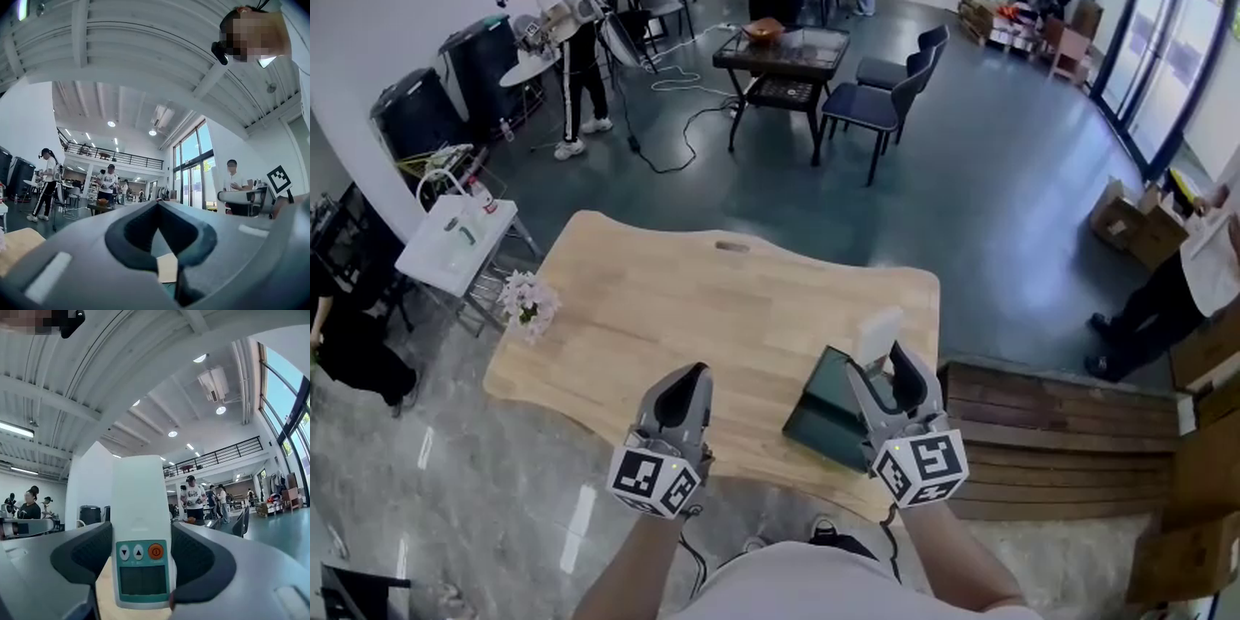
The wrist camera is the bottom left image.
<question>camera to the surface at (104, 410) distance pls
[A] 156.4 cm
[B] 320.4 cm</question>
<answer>[A]</answer>
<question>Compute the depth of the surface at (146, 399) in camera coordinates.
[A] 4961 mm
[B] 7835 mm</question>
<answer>[A]</answer>
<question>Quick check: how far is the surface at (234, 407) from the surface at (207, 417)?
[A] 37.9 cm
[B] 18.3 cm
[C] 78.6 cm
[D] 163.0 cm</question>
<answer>[D]</answer>
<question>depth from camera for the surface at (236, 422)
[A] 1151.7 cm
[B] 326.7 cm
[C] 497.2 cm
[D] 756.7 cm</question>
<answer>[C]</answer>
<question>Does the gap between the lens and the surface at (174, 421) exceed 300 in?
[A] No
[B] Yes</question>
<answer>[A]</answer>
